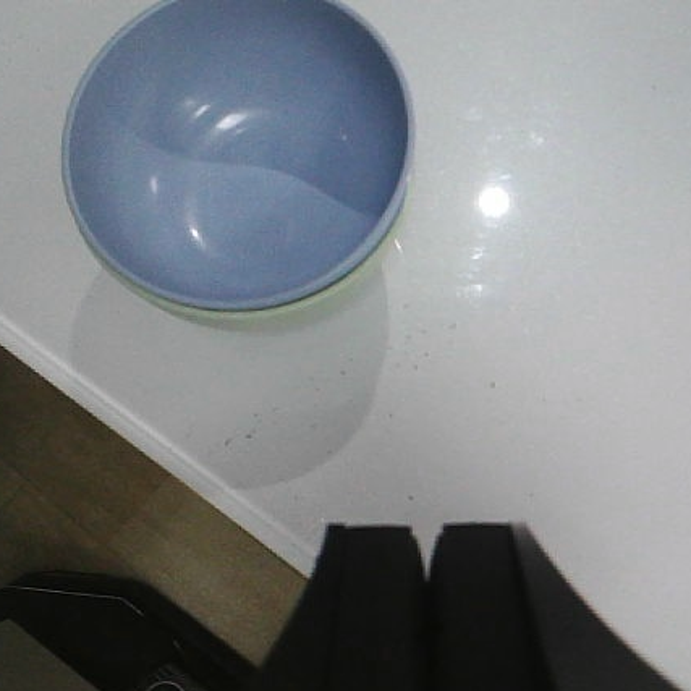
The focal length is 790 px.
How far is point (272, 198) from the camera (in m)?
0.355
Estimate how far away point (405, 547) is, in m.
0.105
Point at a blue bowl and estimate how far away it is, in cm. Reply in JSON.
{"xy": [235, 144], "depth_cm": 35.6}
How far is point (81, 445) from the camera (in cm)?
112.3
